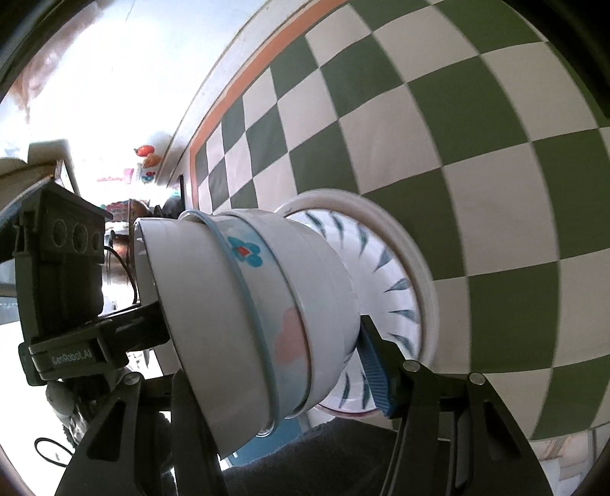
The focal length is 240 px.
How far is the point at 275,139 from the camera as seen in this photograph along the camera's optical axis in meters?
0.253

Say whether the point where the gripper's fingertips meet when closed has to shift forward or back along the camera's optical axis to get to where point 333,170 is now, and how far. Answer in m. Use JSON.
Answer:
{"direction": "forward", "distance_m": 0.073}

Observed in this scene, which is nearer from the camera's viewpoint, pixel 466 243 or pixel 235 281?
pixel 235 281

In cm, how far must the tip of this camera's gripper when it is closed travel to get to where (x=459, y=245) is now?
11.4

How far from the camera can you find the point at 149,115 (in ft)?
1.144

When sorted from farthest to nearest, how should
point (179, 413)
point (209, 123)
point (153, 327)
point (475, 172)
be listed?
point (209, 123) > point (475, 172) > point (153, 327) > point (179, 413)

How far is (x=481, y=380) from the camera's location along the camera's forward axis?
6.2cm

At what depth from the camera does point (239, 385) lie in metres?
0.066

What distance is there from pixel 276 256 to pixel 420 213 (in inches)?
4.62

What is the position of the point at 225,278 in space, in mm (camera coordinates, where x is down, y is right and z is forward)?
(6, -26, 74)

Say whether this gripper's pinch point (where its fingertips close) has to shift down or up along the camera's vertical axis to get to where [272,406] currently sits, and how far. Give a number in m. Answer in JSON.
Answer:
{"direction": "down", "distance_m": 0.019}

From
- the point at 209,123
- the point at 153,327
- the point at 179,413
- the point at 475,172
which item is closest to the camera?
the point at 179,413

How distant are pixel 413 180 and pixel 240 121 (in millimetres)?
281

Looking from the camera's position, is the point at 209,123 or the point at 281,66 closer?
the point at 281,66

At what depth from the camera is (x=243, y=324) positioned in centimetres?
7.1

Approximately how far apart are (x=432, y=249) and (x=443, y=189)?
4.4 cm

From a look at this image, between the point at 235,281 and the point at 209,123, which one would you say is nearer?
the point at 235,281

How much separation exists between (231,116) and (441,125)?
327mm

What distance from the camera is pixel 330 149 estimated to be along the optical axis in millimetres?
200

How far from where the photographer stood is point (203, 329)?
64 mm

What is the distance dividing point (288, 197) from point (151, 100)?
37.5 cm

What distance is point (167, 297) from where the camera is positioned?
0.204 ft

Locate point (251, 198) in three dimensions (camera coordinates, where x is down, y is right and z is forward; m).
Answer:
(-0.080, -0.070, 0.302)

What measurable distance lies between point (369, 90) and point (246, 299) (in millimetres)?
193

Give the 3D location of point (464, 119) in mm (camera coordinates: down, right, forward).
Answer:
(-95, 109, 110)

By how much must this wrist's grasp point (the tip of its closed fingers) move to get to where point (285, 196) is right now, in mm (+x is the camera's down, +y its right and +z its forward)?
(-105, -21, 122)

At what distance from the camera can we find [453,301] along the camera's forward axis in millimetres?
142
